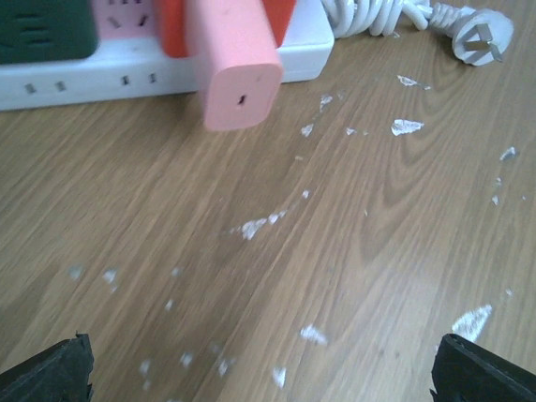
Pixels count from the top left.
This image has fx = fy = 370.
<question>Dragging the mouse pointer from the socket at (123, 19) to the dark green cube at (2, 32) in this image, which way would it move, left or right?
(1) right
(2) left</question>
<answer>(2)</answer>
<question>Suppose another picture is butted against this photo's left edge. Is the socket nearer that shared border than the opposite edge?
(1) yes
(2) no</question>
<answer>(1)</answer>
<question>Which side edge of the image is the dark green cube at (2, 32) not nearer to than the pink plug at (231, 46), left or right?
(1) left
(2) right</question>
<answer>(2)</answer>
